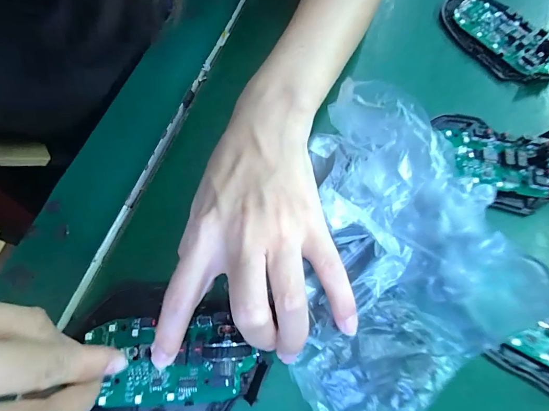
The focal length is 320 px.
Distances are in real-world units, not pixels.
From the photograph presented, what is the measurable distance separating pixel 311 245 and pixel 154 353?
0.339ft

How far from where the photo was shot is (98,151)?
0.766 ft

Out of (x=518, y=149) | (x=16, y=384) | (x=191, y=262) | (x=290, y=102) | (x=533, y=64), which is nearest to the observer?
(x=16, y=384)

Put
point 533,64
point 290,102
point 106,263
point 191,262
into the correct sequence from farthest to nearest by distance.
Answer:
point 533,64
point 106,263
point 290,102
point 191,262

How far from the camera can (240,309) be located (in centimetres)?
14.1

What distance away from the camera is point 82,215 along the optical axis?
0.21 metres

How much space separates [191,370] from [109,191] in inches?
5.10

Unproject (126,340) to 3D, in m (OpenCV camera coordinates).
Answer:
(-0.086, 0.078, 0.184)

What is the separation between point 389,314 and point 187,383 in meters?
0.12

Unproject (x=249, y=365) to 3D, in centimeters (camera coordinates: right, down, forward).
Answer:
(-1.4, 9.3, 18.4)

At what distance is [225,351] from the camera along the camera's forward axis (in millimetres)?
168

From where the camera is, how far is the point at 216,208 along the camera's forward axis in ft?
0.54

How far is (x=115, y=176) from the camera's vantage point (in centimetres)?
22.7

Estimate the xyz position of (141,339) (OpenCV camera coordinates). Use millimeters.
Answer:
(-77, 78, 184)

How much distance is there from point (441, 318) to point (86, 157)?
25.7cm

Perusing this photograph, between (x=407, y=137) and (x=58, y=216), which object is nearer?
(x=407, y=137)

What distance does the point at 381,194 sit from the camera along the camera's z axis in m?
0.18

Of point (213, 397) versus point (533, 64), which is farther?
point (533, 64)

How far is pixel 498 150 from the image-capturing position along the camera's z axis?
0.23 m

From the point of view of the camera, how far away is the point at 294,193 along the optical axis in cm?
17.1

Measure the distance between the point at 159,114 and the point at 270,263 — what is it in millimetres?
161

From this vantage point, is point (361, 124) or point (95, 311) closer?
point (95, 311)

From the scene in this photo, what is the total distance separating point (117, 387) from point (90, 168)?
0.473 feet
